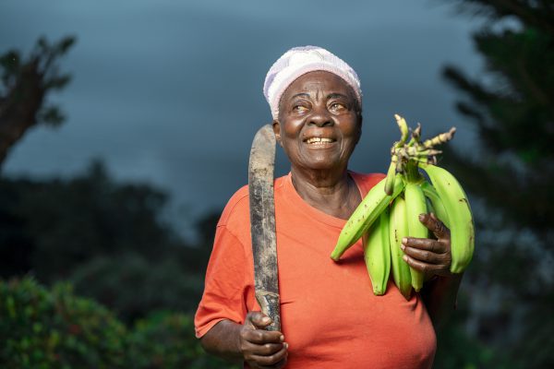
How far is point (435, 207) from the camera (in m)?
2.791
